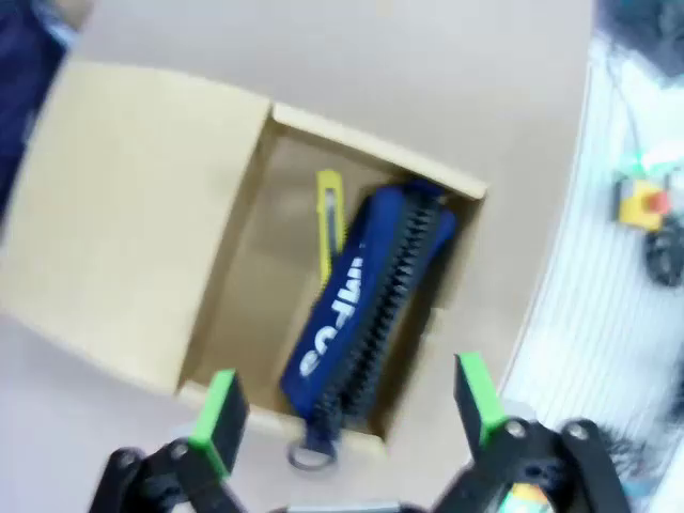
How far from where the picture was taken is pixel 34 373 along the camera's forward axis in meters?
0.33

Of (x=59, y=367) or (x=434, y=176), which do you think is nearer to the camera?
(x=434, y=176)

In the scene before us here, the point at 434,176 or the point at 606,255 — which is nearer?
the point at 434,176

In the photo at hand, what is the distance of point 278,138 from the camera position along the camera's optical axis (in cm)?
35.5

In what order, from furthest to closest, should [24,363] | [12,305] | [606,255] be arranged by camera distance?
[606,255] → [24,363] → [12,305]

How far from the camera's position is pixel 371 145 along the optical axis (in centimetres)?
28.1

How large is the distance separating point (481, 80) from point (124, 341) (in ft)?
1.42

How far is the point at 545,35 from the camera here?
15.05 inches

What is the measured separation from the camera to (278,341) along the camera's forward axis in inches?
14.66

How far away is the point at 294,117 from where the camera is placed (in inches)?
10.71

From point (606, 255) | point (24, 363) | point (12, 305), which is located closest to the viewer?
point (12, 305)

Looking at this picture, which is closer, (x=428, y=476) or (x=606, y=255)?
(x=428, y=476)

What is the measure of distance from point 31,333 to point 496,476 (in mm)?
465

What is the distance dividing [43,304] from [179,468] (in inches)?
10.86

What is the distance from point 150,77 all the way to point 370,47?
8.69 inches

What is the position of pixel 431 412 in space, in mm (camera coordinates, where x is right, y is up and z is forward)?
(97, -165, 398)

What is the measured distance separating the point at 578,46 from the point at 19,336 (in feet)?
2.57

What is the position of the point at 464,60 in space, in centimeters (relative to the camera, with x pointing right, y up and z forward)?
(13.4, 22.2, 37.2)

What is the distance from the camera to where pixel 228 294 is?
36.2 centimetres

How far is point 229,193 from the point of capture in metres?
0.27

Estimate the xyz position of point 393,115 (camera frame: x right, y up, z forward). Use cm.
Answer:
(5.1, 14.7, 36.8)

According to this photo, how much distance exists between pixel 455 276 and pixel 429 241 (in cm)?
4.1

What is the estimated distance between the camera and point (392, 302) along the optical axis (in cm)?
27.7
